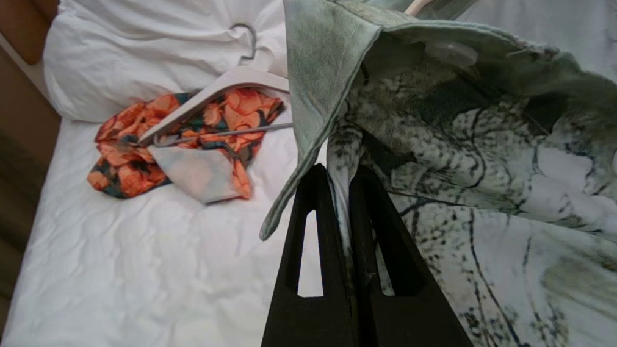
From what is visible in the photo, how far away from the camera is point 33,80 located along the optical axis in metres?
1.261

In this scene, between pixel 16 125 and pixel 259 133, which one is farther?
pixel 16 125

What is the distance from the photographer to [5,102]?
1482mm

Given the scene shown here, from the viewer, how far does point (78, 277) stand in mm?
604

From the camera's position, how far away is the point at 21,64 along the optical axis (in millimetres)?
1238

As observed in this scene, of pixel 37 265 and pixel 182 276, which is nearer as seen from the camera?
pixel 182 276

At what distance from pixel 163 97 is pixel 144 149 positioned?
0.153 metres

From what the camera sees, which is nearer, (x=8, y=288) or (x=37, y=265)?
(x=37, y=265)

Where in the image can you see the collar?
[339,174]

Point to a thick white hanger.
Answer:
(216,93)

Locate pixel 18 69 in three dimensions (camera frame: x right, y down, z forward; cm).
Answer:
(-92.2, -32.8, 124.0)

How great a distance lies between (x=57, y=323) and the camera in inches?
21.41

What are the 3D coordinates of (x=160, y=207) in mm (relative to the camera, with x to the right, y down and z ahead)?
(-257, 59, 674)

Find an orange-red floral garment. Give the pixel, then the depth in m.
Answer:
(179,135), 0.793 m

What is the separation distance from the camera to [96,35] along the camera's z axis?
3.062 ft

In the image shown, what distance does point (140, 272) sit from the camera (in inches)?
22.35

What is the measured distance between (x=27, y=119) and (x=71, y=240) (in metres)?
1.178

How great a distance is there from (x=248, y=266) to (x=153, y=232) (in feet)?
0.700

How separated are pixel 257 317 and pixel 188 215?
0.821 feet

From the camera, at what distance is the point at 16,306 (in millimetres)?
607
